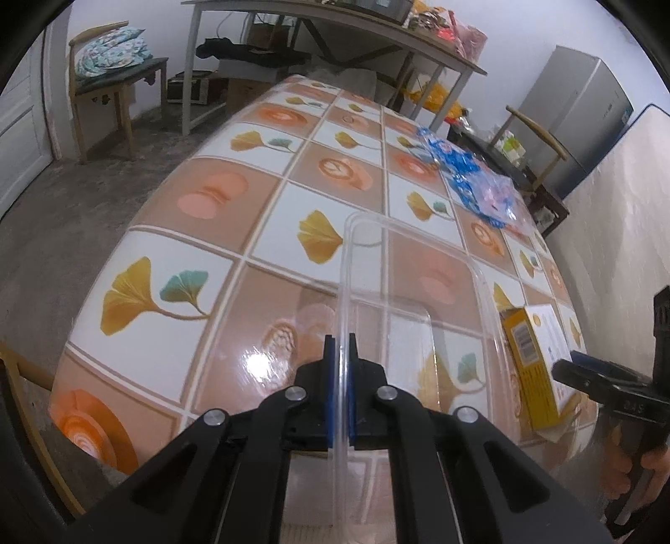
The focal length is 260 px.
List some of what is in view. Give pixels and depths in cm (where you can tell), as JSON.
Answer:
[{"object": "desk", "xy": [335, 10]}, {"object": "clear plastic container", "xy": [413, 268]}, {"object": "grey fridge", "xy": [577, 112]}, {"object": "patterned table", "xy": [209, 201], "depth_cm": 17.1}, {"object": "folded quilt", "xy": [112, 55]}]

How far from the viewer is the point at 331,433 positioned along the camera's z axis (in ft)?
0.214

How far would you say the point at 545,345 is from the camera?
170 mm

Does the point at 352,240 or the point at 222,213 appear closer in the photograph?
the point at 222,213

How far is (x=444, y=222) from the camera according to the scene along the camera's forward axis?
0.270 m

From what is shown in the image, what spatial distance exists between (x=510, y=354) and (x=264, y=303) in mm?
217

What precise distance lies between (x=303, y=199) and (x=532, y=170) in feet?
5.663

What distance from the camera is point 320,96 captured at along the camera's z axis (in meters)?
0.405

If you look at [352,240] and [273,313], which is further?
[352,240]

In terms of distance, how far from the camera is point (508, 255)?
29.2 centimetres

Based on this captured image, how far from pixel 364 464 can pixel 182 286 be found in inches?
5.57

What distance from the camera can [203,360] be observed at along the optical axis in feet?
0.375

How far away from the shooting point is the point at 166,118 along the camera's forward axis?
100.3 cm

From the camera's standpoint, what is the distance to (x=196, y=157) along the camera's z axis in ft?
0.644

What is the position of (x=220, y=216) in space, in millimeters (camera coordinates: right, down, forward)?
(-81, -46, 167)

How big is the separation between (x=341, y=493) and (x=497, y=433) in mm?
89

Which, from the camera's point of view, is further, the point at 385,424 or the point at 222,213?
the point at 222,213

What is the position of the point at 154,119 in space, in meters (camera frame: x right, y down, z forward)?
(-1.077, -0.968, 1.026)
